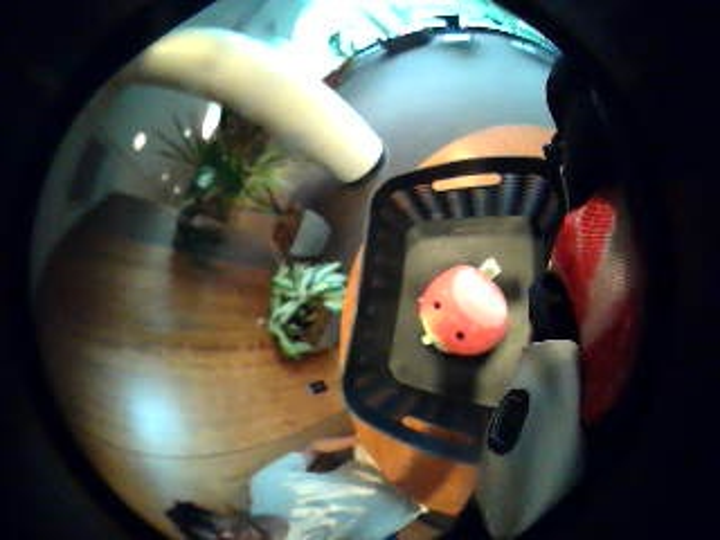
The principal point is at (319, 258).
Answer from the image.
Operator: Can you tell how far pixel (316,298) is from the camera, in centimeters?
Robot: About 112.0 cm from the camera.
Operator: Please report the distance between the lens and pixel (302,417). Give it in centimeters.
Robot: 68.5 cm from the camera.
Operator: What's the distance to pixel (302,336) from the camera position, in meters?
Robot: Close to 1.091 m.
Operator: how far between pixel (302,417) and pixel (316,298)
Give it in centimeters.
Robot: Roughly 70.9 cm in a straight line.
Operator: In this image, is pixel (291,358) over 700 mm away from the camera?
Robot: yep
